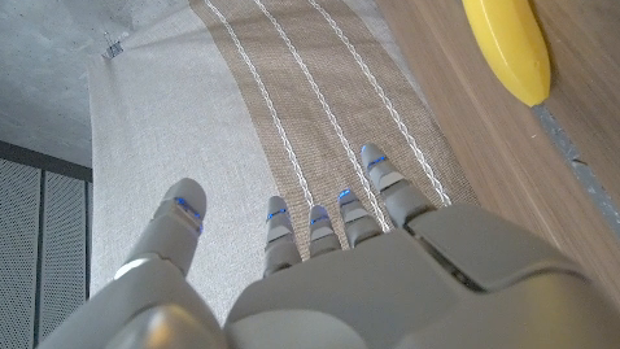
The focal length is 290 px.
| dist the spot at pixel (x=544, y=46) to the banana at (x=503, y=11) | 1.4 in |
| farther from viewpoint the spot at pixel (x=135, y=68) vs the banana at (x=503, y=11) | the spot at pixel (x=135, y=68) |
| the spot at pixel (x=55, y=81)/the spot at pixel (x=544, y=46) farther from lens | the spot at pixel (x=55, y=81) |
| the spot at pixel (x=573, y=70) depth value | 7.2 in |
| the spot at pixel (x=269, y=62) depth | 27.5 in |
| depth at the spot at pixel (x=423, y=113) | 20.9 in |
